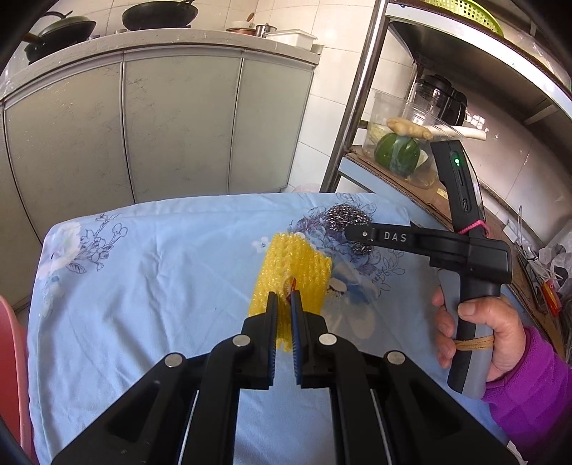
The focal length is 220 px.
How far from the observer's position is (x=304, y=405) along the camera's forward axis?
0.424 feet

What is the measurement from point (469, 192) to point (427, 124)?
30.4 centimetres

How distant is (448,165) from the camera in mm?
130

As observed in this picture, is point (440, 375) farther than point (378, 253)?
No

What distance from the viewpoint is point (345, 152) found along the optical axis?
1.454ft

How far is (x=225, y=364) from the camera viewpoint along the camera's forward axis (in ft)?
0.202

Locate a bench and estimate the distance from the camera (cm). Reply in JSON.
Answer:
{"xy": [118, 286], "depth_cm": 16.0}

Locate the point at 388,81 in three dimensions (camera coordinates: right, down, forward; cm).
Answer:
(37.8, -58.5, 57.6)

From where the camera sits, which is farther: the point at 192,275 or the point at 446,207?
the point at 446,207

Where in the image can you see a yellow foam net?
[291, 264]

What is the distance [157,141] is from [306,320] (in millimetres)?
705

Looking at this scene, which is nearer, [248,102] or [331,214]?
[331,214]

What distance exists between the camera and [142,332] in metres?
0.140

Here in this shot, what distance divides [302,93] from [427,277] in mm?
903

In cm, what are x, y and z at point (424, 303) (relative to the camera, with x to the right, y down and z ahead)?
(16.9, 7.3, 22.1)

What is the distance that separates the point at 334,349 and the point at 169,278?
16.6cm

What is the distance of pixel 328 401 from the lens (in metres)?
0.134

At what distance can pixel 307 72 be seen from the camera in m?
0.741

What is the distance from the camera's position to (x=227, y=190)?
0.903 m
